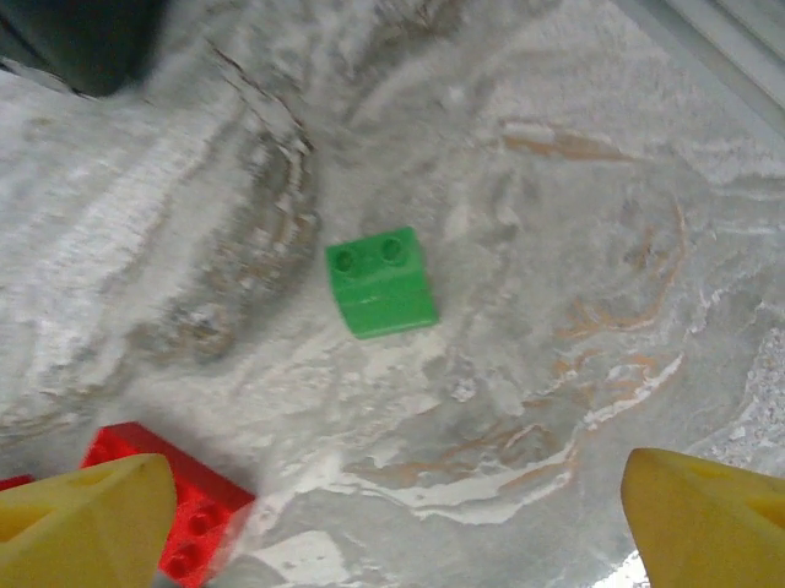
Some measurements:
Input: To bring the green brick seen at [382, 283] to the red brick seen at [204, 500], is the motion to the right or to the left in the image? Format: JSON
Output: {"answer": "left"}
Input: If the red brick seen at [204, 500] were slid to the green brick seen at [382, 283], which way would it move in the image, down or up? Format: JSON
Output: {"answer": "up"}
